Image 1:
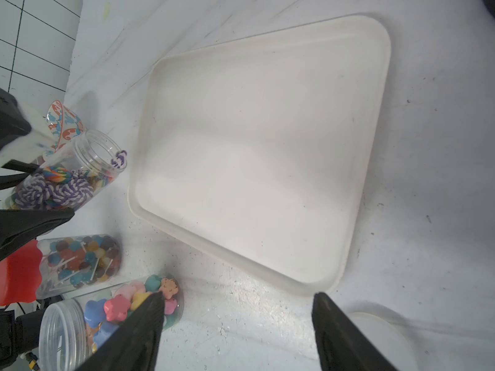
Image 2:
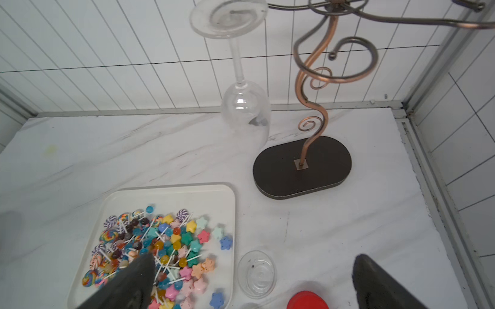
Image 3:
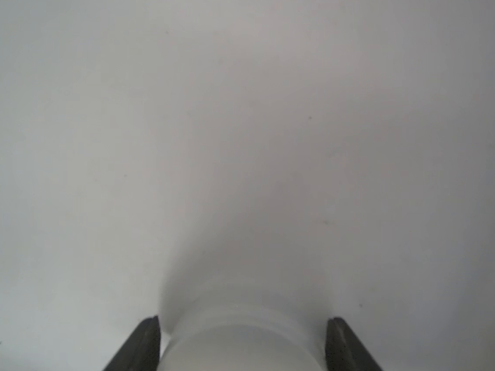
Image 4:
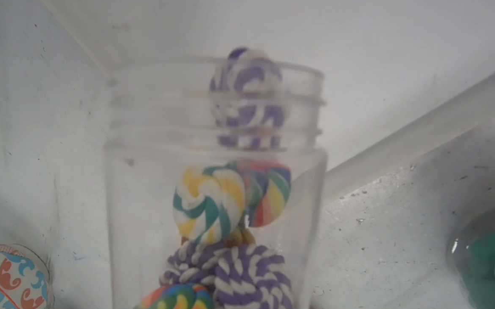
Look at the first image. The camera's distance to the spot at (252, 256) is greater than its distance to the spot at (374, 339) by 6cm.
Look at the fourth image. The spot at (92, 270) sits 25cm from the camera.
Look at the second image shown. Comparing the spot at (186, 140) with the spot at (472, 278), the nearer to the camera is the spot at (472, 278).
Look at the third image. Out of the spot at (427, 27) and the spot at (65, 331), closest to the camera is the spot at (427, 27).
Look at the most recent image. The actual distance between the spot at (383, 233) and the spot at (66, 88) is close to 21cm.
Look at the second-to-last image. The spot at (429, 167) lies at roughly 9cm from the camera.
